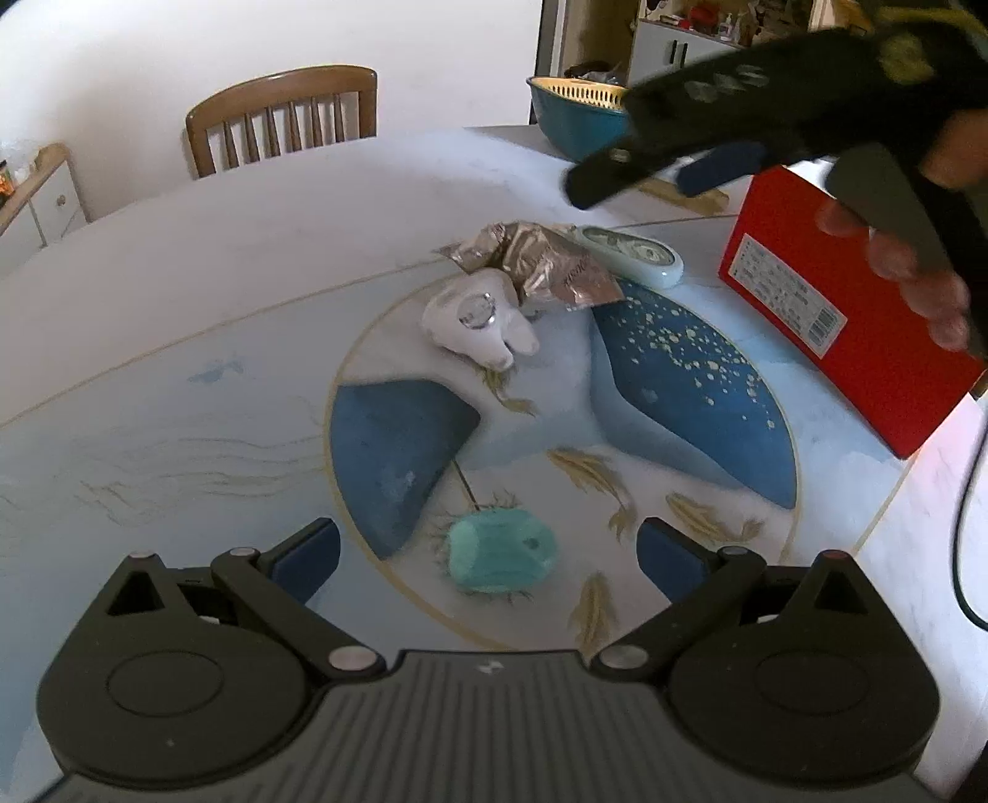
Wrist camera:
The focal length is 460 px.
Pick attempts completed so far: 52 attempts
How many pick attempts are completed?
52 attempts have been completed.

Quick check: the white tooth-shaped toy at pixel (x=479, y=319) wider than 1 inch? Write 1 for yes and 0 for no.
1

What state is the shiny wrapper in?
Crumpled

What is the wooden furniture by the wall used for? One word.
Sitting

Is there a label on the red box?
Yes, the red box has a white label.

